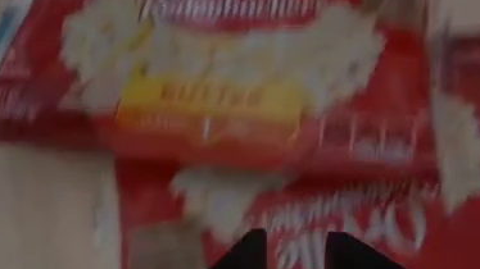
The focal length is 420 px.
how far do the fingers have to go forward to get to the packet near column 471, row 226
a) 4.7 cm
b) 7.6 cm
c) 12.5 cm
a)
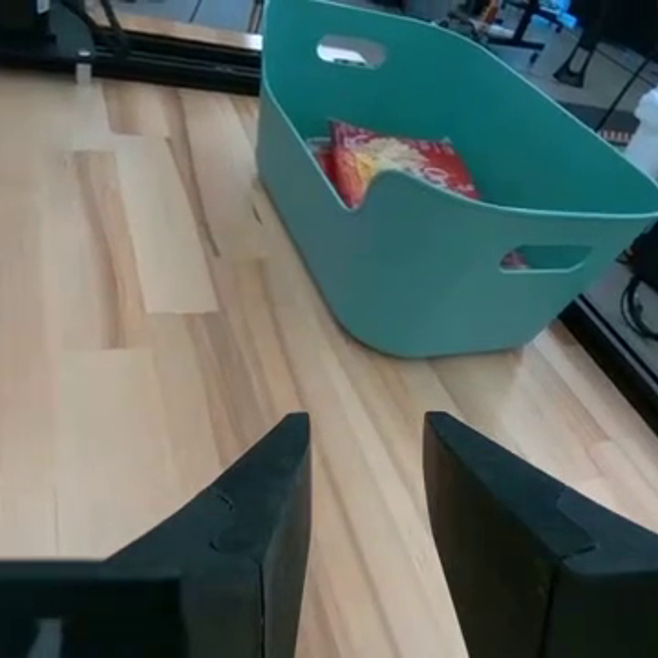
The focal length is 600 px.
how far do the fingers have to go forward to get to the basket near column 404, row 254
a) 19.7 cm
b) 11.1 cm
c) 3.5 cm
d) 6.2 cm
a)
